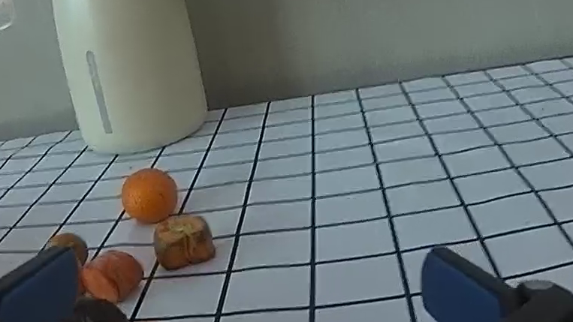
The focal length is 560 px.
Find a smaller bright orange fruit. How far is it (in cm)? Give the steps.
Pixel: (151, 191)
Edge pixels: (121, 195), (177, 195)
Size in pixels = 177 - 121 = 56 px
Actual size ≈ 3.9 cm
Distance = focal length · actual size / size in pixels = 560 · 3.9 / 56 = 39.0 cm
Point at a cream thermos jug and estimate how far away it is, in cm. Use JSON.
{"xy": [122, 22], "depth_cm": 48.7}
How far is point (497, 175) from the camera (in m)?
0.35
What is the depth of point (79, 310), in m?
0.24
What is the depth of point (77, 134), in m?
0.61
